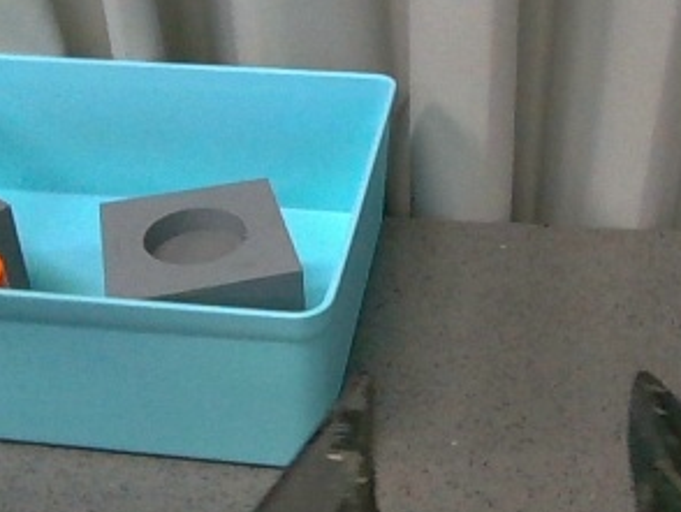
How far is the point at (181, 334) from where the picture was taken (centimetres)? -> 39.8
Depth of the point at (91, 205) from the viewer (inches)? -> 25.3
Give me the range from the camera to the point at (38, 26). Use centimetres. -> 59.6
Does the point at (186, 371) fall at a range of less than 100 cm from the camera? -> Yes.
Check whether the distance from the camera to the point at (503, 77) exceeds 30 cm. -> Yes.
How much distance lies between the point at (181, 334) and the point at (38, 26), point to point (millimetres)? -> 297
